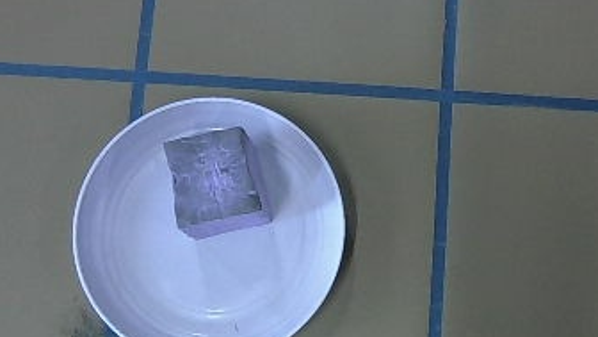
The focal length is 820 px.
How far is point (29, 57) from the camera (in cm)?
64.9
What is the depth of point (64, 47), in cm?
65.0
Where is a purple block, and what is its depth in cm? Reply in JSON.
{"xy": [219, 188], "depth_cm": 56.5}
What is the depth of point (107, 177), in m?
0.62
